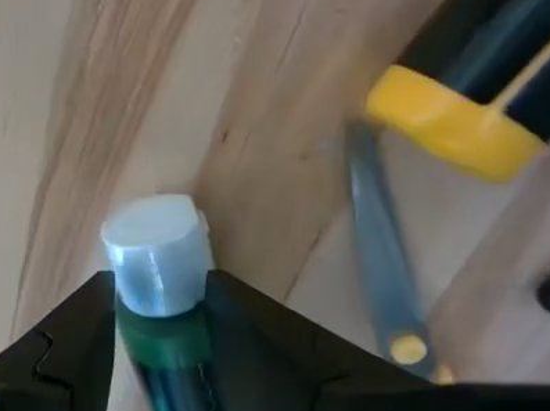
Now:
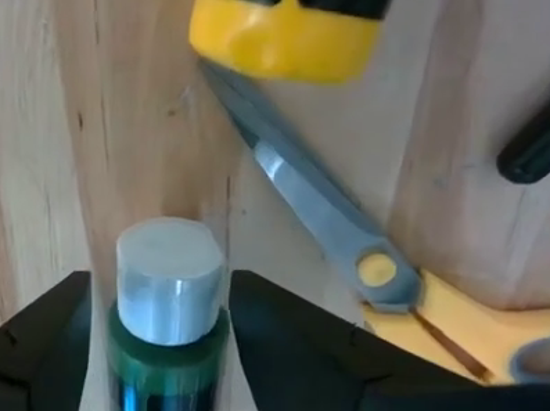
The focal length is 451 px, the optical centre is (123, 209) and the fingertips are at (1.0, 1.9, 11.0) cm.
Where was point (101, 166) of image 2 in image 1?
[223, 180]
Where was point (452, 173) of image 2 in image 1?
[498, 288]
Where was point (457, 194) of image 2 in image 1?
[495, 305]
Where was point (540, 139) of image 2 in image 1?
out of view
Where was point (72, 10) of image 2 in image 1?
[266, 39]
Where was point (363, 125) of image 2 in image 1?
[448, 220]
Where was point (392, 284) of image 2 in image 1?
[419, 365]
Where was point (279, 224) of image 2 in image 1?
[344, 282]
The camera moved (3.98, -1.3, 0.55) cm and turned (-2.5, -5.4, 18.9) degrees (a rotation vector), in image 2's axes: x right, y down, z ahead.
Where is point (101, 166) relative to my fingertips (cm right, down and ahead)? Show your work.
In image 1: (223, 180)
Lens distortion: small
Corrected for the turn = (223, 180) rotated by (2.5, 5.4, -18.9) degrees = (250, 121)
Disparity in x = 250 − 101 = 149 px
Pixels from centre = 250 − 123 = 127 px
Depth = (focal length × move right − pixels from centre × move ahead) ÷ disparity = (451 × 3.98 − 127 × 0.55) ÷ 149 = (1794.98 − 69.85) ÷ 149 = 1725.13 ÷ 149 = 11.6 cm
Right of the camera = (x − centre x) × depth ÷ focal length = (101 − 123) × 11.6 ÷ 451 = -0.6 cm
Down from the camera = (y − centre y) × depth ÷ focal length = (166 − 209) × 11.6 ÷ 451 = -1.1 cm
From the fingertips = (right, down, depth) − fingertips = (-0.6, -1.1, 11.6) − (1.0, 1.9, 11.0) = (-1.6, -3.0, 0.6) cm
If I closed now, would that point be between the fingertips? no
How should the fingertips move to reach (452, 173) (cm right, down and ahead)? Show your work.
In image 1: (498, 288)
Lens distortion: small
Corrected for the turn = (498, 288) rotated by (2.5, 5.4, -18.9) degrees = (578, 130)
Disparity in x = 578 − 452 = 126 px
Pixels from centre = 578 − 123 = 455 px
Depth = (focal length × move right − pixels from centre × move ahead) ÷ disparity = (451 × 3.98 − 455 × 0.55) ÷ 126 = (1794.98 − 250.25) ÷ 126 = 1544.73 ÷ 126 = 12.3 cm
Right of the camera = (x − centre x) × depth ÷ focal length = (452 − 123) × 12.3 ÷ 451 = 9.0 cm
Down from the camera = (y − centre y) × depth ÷ focal length = (173 − 209) × 12.3 ÷ 451 = -1.0 cm
From the fingertips = (right, down, depth) − fingertips = (9.0, -1.0, 12.3) − (1.0, 1.9, 11.0) = (8.0, -2.9, 1.3) cm
If I closed now, would that point be between the fingertips? no
